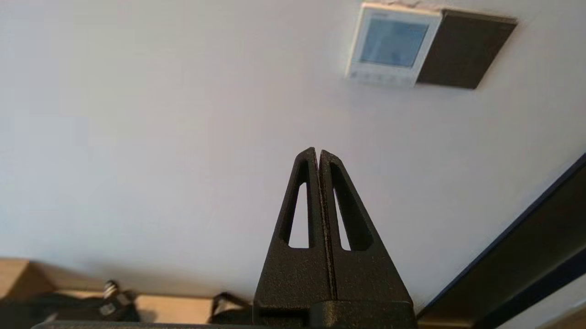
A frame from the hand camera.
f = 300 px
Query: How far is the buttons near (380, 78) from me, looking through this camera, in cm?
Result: 36.7 centimetres
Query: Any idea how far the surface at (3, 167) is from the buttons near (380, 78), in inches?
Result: 23.3 inches
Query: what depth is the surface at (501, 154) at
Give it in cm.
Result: 46.7 centimetres
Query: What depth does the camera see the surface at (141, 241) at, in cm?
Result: 62.5 centimetres
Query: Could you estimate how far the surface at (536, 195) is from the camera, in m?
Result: 0.534 metres
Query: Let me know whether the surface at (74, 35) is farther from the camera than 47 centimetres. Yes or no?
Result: no
